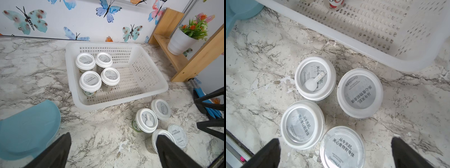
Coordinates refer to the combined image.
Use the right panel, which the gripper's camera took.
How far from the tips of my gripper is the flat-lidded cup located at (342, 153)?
109mm.
